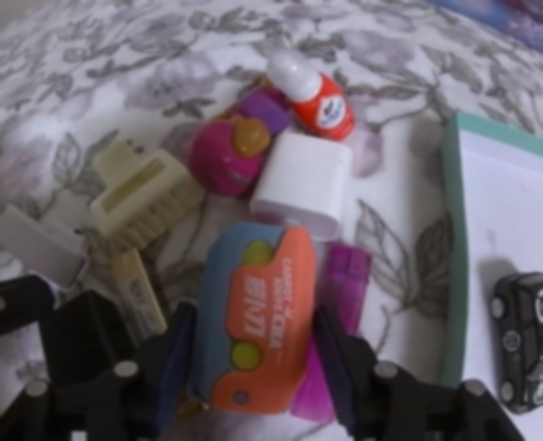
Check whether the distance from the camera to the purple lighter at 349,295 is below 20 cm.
yes

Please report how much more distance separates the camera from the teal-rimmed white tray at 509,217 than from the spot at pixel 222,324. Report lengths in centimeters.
about 4.9 cm

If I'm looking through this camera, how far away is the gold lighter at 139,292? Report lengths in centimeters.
about 12.5 cm

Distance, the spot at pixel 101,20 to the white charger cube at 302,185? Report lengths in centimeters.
about 36.3 cm

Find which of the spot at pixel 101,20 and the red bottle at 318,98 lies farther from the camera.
the spot at pixel 101,20

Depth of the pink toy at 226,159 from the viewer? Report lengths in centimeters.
about 14.0 cm

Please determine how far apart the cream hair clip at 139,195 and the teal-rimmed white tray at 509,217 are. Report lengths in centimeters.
about 20.7 cm

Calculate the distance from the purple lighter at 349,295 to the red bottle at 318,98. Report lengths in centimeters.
about 9.1 cm

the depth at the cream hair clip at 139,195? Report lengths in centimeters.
about 13.6 cm

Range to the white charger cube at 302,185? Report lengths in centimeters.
about 13.8 cm

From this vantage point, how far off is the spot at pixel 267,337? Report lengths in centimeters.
about 10.0 cm

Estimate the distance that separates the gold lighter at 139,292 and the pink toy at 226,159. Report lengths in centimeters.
about 7.1 cm

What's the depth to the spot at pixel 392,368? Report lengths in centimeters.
about 7.5 cm

